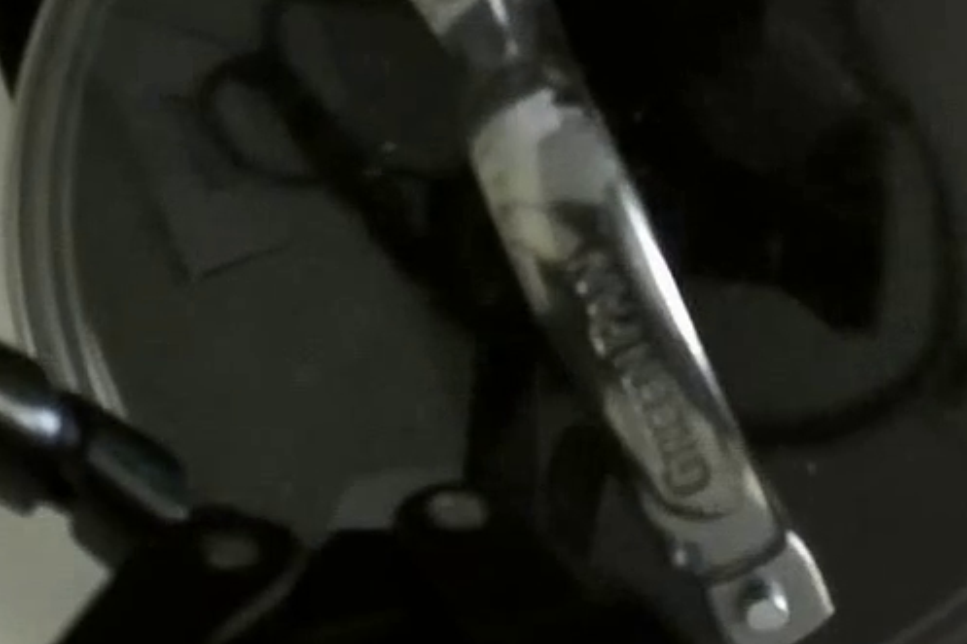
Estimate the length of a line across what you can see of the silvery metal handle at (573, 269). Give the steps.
True span ≈ 1.7 cm
Opposite edges: (523, 292), (653, 234)
Span in the image = √((653 − 523)² + (292 − 234)²) = 142 px
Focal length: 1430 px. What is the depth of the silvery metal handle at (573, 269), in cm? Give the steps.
Distance from the camera = focal length × true span ÷ span in the image = 1430 × 1.7 ÷ 142 = 17.1 cm
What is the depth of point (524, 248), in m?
0.171
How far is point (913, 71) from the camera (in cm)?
19.6
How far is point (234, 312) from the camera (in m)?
0.216
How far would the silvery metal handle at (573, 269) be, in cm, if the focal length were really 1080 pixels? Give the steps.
Distance from the camera = focal length × true span ÷ span in the image = 1080 × 1.7 ÷ 142 = 12.9 cm
